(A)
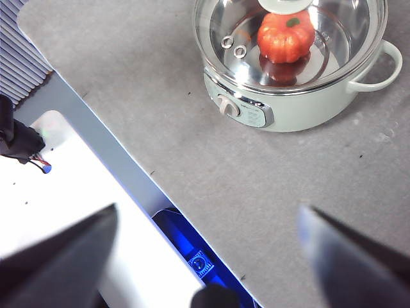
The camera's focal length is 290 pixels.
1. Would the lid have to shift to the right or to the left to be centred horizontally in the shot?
left
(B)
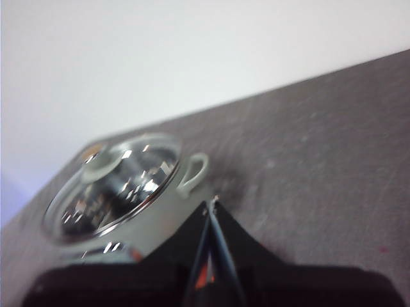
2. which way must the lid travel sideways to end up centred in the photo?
right
